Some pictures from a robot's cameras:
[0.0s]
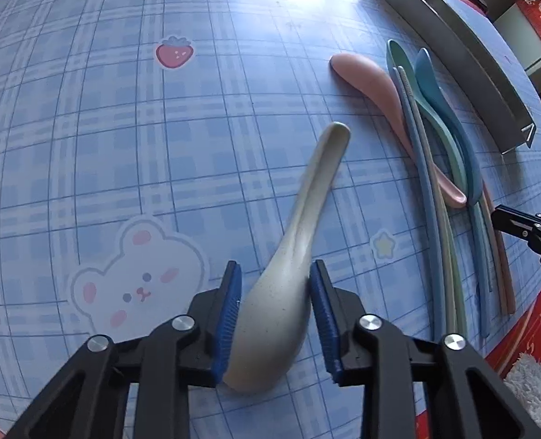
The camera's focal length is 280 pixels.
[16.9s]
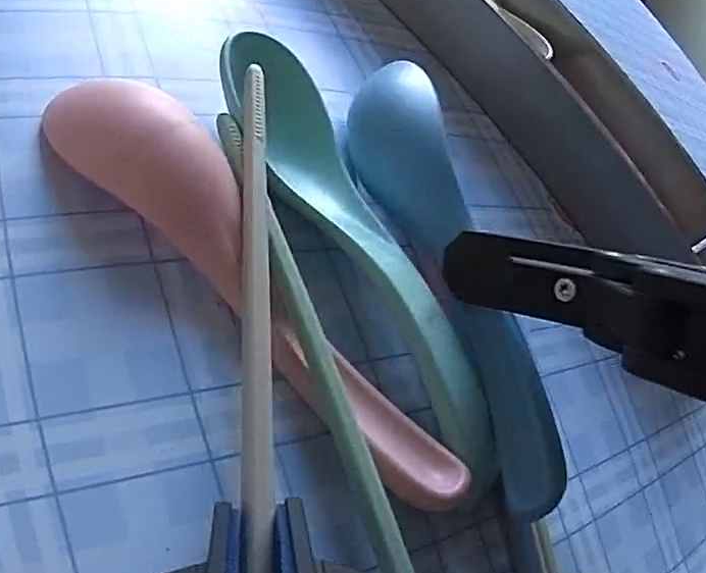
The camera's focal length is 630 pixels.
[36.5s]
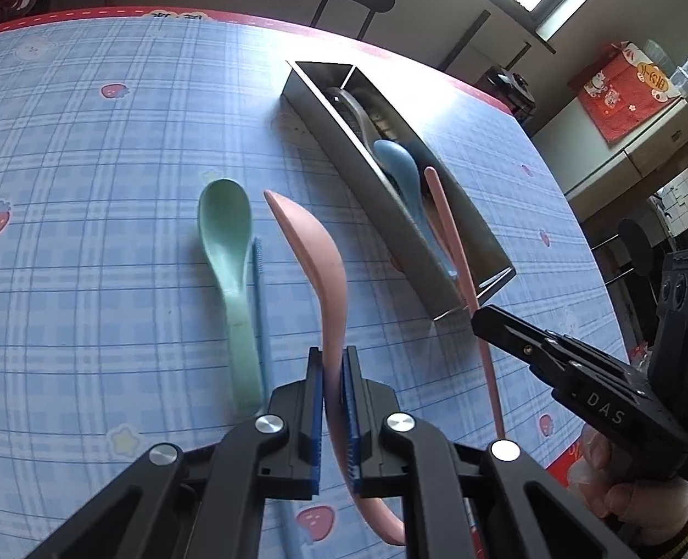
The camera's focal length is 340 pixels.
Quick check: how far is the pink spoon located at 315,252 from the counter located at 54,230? ~7.3 inches.
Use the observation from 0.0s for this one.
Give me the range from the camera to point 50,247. ~4.4 inches.
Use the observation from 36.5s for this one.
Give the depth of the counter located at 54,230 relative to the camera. ~6.3 inches.
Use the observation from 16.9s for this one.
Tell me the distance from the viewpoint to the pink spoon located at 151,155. ~5.6 inches.
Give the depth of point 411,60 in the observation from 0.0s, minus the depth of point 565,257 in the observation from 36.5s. -8.2 inches.
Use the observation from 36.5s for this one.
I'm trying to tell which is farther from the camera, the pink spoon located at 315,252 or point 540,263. Point 540,263.
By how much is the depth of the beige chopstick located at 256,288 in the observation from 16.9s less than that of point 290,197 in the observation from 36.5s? 4.6 inches.
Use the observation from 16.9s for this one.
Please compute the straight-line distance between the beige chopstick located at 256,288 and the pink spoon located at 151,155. ~1.6 inches.
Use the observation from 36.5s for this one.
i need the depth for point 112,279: ~6.7 inches.
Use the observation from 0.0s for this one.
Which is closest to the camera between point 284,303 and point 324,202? Point 284,303.
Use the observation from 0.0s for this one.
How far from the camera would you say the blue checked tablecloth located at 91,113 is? ~5.2 inches.
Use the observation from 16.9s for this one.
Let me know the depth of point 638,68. ~18.6 inches.
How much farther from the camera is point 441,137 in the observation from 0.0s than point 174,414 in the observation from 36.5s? 1.5 inches.
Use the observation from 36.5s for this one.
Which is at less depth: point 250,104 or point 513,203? Point 250,104.
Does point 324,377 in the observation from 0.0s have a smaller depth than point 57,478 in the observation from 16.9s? No.
